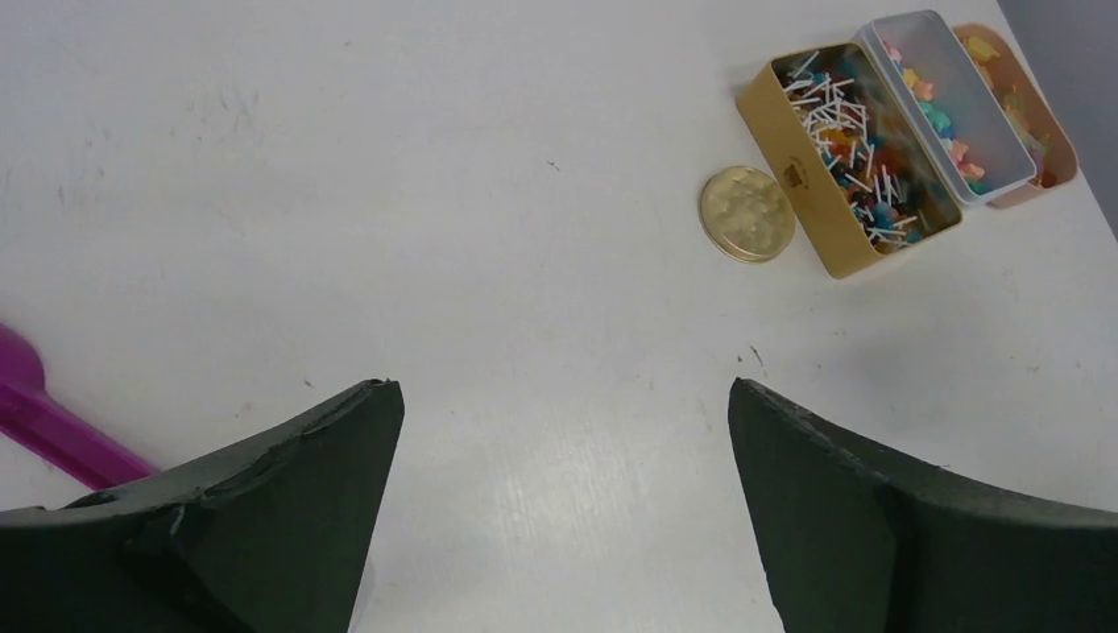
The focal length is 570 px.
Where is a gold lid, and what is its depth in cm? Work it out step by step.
Position in the image: (746, 216)
Edge pixels: (720, 173), (773, 257)
Apparent span = sqrt((773 - 720)^2 + (257 - 173)^2) = 99 px
True span: about 8.0 cm
Distance from the camera = focal length * true span / apparent span = 570 * 8.0 / 99 = 46.1 cm
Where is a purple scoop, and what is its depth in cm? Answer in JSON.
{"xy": [40, 425], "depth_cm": 30.1}
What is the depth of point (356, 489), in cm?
12.0
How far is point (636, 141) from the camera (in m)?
0.466
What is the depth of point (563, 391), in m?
0.389
